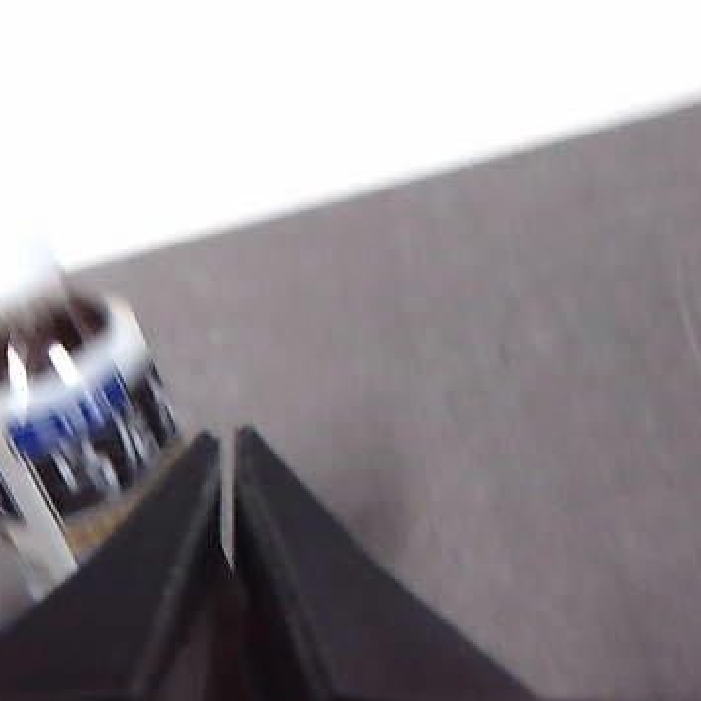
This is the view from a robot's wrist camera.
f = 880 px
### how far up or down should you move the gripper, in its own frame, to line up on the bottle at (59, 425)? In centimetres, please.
5.8 down

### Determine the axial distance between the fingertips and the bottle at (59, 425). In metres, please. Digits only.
0.099

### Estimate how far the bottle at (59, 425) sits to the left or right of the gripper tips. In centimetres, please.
4.4 left

